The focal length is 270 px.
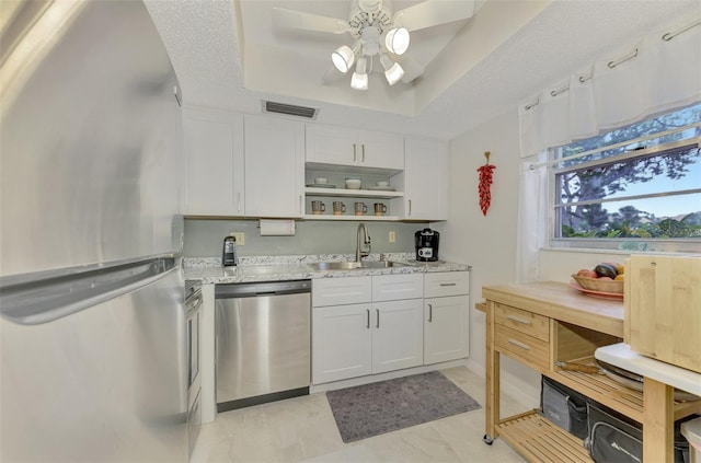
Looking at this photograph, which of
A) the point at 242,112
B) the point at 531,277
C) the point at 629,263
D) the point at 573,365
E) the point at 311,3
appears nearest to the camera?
the point at 629,263

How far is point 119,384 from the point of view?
0.40 metres

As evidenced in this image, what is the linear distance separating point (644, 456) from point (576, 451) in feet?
1.80

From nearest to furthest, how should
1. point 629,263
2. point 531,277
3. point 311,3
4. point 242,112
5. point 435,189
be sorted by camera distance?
point 629,263 → point 311,3 → point 531,277 → point 242,112 → point 435,189

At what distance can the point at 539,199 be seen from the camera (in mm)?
1871

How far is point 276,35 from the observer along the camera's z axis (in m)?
1.84

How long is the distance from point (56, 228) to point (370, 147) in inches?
97.9

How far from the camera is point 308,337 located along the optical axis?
2047mm

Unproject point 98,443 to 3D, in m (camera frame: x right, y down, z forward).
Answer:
(-0.32, 0.27, 0.34)

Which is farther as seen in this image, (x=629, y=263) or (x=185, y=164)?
(x=185, y=164)

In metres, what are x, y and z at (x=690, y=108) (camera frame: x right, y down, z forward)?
(1.58, -0.57, 1.26)

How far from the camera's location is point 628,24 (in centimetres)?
128

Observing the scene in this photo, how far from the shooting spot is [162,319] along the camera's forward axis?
60 cm

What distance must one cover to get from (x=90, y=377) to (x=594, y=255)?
2.13 metres

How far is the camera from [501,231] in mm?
2193

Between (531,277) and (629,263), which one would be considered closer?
(629,263)

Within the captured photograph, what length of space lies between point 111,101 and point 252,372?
1967 millimetres

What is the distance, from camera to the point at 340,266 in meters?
2.74

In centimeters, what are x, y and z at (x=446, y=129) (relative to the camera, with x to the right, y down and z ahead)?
(91, -97, 258)

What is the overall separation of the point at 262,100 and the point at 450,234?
6.97ft

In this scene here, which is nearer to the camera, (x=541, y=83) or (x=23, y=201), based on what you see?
(x=23, y=201)

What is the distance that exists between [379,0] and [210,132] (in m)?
1.53

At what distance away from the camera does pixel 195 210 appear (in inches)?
83.4
